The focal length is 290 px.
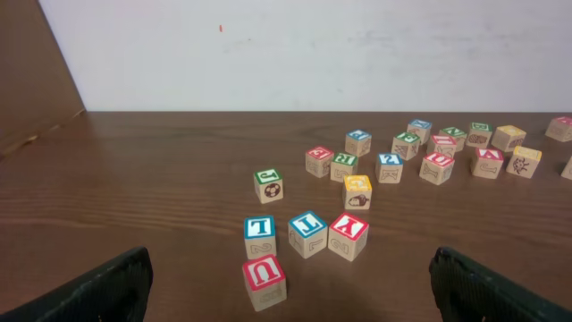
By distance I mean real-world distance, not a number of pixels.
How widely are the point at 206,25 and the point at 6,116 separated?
0.388m

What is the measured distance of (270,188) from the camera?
0.361 meters

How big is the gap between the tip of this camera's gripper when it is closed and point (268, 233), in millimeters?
197

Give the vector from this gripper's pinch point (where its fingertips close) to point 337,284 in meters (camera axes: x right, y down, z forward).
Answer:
(0.047, 0.082, 0.175)

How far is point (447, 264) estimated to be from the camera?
0.285 feet

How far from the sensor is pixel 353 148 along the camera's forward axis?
1.487 feet

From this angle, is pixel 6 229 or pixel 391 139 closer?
pixel 6 229

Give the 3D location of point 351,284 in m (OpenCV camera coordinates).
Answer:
(0.059, 0.115, 0.270)

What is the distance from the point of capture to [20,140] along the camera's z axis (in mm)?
529

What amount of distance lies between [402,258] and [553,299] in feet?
0.409

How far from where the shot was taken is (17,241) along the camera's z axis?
0.331 meters

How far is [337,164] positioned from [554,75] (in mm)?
487

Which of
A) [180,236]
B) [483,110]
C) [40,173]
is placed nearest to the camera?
[180,236]

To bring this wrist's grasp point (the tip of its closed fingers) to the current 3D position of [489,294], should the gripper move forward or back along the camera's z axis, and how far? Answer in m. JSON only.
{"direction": "back", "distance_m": 0.027}

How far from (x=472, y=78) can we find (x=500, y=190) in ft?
0.915

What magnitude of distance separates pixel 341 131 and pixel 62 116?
58.4 cm

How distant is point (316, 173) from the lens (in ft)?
1.353

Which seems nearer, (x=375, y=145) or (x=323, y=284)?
(x=323, y=284)

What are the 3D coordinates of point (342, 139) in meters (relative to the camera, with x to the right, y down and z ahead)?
(0.095, -0.037, 0.504)

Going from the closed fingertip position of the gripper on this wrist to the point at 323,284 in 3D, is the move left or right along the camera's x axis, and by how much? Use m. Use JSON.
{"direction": "right", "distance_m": 0.035}

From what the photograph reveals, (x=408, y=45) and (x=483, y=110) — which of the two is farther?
(x=483, y=110)

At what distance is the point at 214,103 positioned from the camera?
63.1 centimetres

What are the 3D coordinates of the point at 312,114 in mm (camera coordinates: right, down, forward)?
(50, -98, 604)

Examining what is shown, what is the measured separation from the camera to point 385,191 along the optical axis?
1.252ft

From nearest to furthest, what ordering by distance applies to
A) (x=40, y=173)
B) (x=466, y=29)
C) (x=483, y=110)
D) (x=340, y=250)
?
(x=340, y=250)
(x=40, y=173)
(x=466, y=29)
(x=483, y=110)

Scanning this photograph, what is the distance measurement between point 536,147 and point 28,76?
901 millimetres

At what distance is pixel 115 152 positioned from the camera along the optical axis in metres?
0.497
